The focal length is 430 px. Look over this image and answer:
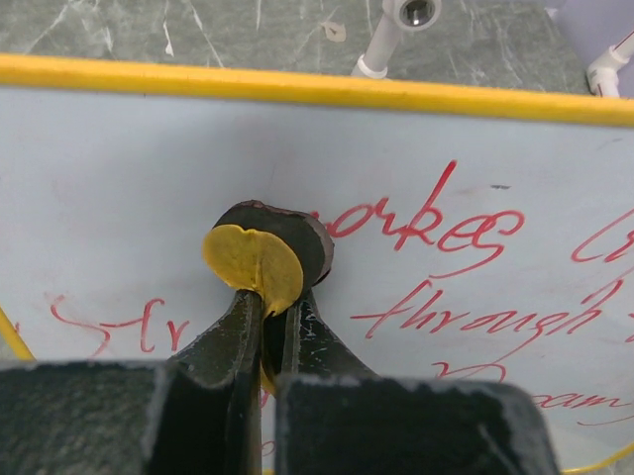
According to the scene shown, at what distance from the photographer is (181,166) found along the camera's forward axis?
11.8 cm

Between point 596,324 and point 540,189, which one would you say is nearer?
point 540,189

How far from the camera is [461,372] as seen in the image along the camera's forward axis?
0.657 feet

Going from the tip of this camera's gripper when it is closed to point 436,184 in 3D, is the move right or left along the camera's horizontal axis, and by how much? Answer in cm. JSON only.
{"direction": "right", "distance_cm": 4.7}

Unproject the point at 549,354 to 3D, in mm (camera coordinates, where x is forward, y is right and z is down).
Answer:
(194, 104, 53)

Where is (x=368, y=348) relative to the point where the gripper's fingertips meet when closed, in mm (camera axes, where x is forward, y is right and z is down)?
(34, 33, 29)

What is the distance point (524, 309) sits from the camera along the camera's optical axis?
170 mm

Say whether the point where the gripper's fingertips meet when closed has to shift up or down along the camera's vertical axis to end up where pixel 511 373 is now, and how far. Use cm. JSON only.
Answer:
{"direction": "down", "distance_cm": 4.6}

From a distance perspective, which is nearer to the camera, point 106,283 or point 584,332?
point 106,283

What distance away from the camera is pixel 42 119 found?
106 mm

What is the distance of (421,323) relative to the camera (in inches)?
6.79

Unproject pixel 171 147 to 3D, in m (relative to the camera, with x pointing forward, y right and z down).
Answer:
(0.114, -0.039, -0.024)

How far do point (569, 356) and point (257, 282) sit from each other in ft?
0.519

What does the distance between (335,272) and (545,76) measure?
620 millimetres

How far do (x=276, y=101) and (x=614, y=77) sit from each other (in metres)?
0.695

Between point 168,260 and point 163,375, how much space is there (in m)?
0.113

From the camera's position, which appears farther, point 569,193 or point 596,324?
point 596,324

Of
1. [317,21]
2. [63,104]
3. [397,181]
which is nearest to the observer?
[63,104]

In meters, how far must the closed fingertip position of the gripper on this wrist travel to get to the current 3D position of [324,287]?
0.016

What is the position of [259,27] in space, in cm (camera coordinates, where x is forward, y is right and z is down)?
(49.6, -6.8, -24.6)

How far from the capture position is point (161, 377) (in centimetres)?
3.4

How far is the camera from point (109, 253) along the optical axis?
139mm

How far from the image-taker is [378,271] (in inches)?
5.95

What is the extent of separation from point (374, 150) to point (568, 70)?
26.56 inches

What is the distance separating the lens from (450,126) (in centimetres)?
11.4

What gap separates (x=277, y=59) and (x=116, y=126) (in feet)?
1.348

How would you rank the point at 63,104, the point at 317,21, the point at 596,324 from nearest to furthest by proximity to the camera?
the point at 63,104 < the point at 596,324 < the point at 317,21
